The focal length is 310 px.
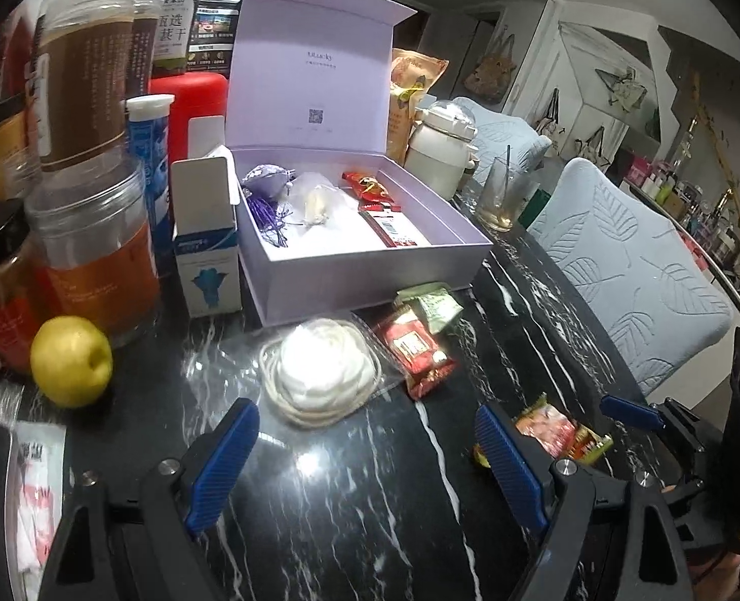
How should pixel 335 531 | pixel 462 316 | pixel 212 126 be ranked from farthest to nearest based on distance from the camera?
pixel 462 316 > pixel 212 126 > pixel 335 531

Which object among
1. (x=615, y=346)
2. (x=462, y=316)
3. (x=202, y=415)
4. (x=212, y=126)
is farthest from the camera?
(x=615, y=346)

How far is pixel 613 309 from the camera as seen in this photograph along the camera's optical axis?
16.25 inches

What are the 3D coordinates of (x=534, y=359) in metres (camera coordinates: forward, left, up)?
(0.271, -0.162, -0.056)

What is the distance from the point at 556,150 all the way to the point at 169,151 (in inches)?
96.50

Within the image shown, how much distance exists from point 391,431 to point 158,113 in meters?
0.251

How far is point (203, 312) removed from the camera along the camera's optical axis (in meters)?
0.199

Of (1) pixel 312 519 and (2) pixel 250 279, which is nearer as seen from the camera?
(1) pixel 312 519

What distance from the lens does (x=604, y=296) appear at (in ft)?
1.419

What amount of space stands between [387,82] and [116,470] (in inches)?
19.80

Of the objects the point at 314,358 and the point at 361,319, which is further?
the point at 361,319

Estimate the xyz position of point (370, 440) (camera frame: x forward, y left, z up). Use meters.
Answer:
(0.173, 0.000, -0.083)

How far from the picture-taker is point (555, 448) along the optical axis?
0.490 feet

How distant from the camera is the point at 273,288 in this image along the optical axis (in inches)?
7.55

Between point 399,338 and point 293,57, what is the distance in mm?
350

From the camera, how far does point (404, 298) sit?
24.8 centimetres

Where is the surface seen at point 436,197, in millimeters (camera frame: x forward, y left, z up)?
(345, -78, 121)

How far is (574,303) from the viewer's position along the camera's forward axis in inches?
15.43

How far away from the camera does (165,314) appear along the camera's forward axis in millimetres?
191

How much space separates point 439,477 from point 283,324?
0.150 metres

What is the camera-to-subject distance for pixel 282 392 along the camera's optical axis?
6.72 inches

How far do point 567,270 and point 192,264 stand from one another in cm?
58.7

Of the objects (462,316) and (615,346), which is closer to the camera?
(462,316)
